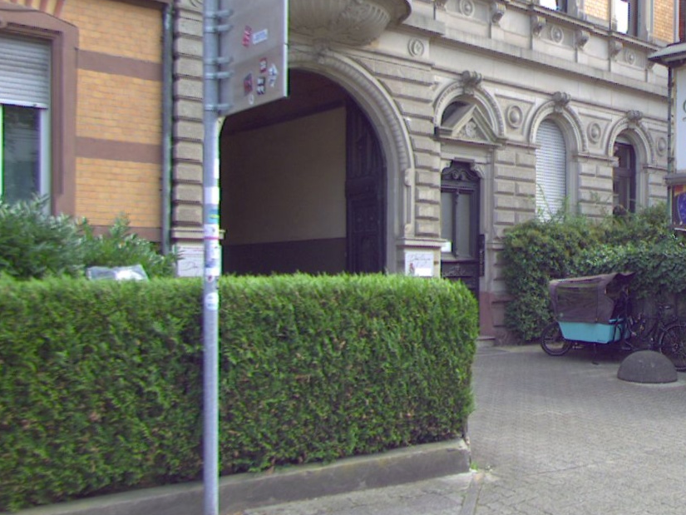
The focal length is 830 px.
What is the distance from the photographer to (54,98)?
33.6ft

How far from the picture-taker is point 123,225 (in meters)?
10.4

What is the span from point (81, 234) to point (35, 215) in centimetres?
80

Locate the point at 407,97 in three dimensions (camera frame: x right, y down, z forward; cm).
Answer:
(101, -234, 1268)

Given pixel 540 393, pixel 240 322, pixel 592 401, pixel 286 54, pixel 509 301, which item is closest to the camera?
pixel 286 54

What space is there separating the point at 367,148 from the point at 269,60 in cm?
912

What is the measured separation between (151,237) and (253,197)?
269 inches

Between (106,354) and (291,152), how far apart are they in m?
11.7

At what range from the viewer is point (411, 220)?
41.6 feet

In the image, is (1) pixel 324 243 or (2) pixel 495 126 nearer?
(2) pixel 495 126

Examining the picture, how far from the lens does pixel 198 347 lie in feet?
16.1

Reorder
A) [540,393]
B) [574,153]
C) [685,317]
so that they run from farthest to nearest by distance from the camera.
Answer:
[574,153], [685,317], [540,393]

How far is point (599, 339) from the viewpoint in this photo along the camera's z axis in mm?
11683

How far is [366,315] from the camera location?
5.45 metres

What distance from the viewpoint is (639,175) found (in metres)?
16.3

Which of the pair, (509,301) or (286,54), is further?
(509,301)

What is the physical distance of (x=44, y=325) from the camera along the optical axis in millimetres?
4553

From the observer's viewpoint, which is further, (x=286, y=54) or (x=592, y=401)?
(x=592, y=401)

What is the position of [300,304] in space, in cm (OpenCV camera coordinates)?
(-24, 28, 523)

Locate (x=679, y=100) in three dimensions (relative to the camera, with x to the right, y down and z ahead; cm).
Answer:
(489, -223, 1143)

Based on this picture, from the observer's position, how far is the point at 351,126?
1398 centimetres

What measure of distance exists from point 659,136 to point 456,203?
560cm

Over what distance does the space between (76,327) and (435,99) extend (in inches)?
370
